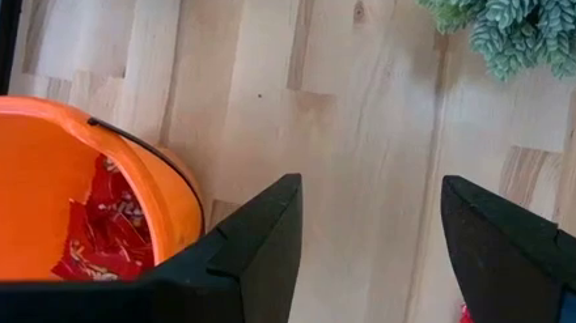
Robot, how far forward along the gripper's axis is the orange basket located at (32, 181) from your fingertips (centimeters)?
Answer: Roughly 15.2 cm ahead of the tips.
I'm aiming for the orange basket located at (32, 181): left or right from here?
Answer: Confirmed: left.
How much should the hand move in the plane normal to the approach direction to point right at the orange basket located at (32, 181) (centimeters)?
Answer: Move the gripper 21.3 cm left and 7.9 cm down.
